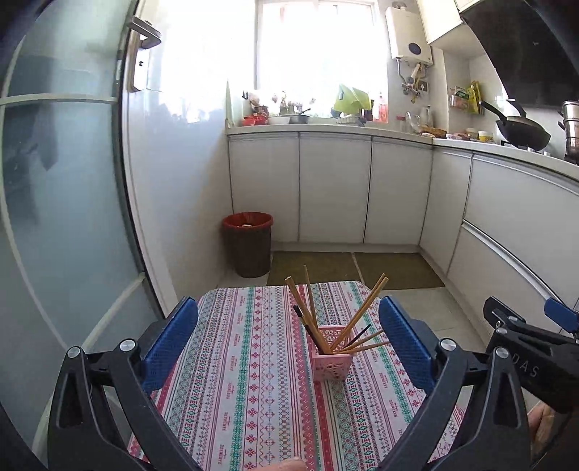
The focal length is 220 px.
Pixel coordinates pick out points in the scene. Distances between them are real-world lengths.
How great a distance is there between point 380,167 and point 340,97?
22.93 inches

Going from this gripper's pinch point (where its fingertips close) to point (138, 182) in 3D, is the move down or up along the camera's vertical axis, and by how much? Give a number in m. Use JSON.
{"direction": "up", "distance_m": 0.143}

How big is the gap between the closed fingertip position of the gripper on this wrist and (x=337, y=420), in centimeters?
34.8

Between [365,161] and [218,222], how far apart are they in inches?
34.01

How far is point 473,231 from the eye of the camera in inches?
29.75

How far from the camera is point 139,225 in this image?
384 mm

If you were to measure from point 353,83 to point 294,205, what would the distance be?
1.192 metres

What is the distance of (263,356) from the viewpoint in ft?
1.455

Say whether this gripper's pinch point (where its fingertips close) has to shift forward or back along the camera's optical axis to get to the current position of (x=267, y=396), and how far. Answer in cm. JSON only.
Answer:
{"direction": "forward", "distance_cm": 21.9}

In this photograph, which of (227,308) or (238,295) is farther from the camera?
(238,295)

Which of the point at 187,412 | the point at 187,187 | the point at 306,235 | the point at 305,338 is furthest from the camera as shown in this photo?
the point at 306,235

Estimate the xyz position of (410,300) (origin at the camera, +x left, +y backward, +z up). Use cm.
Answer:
(-60.6, -96.6, -31.6)

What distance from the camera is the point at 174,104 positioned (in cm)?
59.2

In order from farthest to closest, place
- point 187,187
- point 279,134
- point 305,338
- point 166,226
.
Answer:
point 279,134
point 187,187
point 166,226
point 305,338

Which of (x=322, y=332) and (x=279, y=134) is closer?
(x=322, y=332)

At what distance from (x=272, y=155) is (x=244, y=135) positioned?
0.198m

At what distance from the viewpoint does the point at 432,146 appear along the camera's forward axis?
1049mm

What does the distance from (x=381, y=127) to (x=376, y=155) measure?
616 mm

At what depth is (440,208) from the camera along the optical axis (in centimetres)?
104.7

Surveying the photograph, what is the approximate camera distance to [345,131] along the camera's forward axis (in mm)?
1081

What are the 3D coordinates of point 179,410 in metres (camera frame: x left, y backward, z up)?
(0.211, -0.291, -0.333)

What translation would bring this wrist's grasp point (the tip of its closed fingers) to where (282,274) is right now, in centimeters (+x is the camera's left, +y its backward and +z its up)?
(4.1, -108.9, -17.1)

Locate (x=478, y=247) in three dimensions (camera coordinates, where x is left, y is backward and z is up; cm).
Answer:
(-82.5, -71.3, -4.8)

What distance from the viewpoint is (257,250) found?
1132 mm

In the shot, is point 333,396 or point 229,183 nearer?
point 333,396

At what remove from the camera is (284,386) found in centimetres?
37.3

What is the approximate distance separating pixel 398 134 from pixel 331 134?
38.7cm
